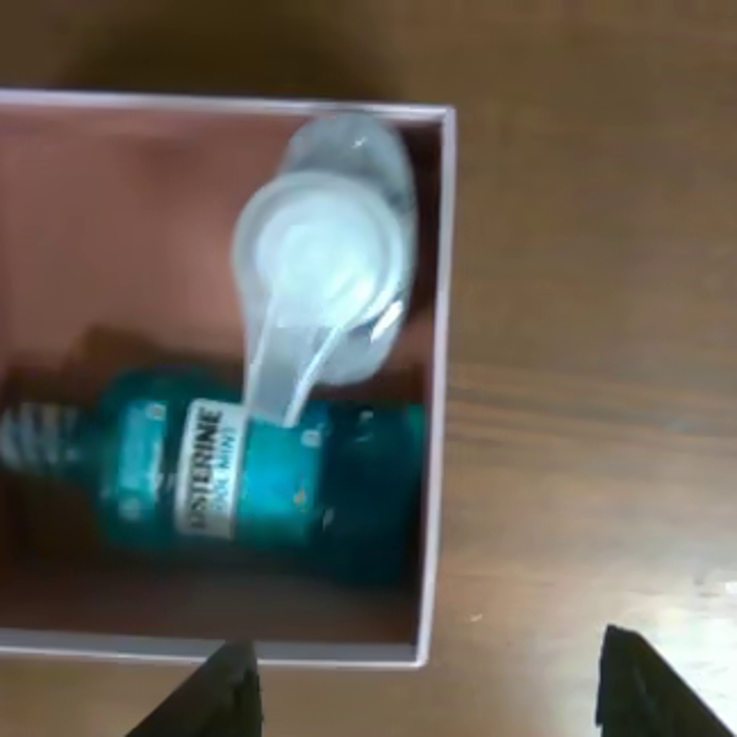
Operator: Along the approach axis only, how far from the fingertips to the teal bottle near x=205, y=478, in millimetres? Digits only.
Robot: 196
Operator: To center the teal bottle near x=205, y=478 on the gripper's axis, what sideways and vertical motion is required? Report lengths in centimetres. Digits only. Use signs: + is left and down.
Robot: [8.4, 8.4]
